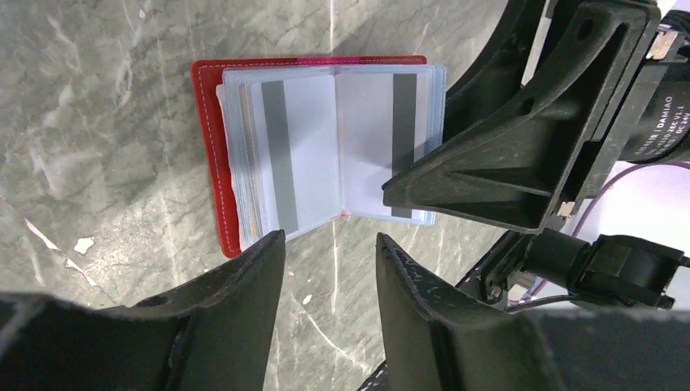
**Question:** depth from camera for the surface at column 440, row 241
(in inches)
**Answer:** Approximately 13.4 in

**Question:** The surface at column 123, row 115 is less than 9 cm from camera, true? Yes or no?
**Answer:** No

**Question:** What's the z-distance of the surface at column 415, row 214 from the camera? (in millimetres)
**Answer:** Approximately 204 mm

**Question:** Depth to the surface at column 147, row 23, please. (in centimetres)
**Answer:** Approximately 14.9 cm

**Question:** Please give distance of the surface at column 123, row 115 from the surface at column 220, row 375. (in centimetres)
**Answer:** Approximately 13.0 cm

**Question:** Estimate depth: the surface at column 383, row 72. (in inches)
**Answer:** Approximately 7.3 in

